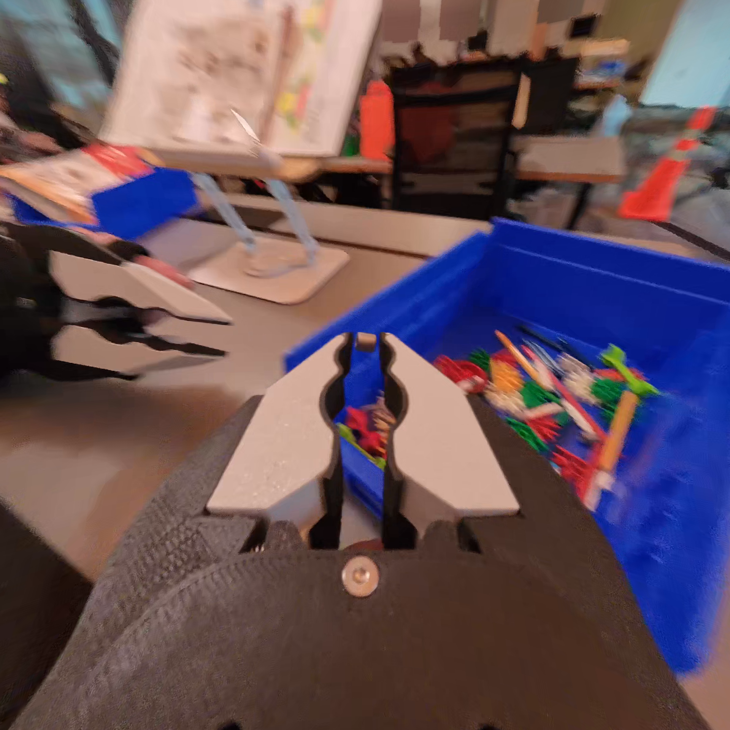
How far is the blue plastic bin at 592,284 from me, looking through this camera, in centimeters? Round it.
29cm
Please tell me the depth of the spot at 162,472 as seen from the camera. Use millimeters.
259mm
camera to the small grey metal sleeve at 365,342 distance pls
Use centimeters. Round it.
15cm
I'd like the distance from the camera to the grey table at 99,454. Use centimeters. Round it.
28cm
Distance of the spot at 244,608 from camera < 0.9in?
no
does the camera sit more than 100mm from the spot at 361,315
yes
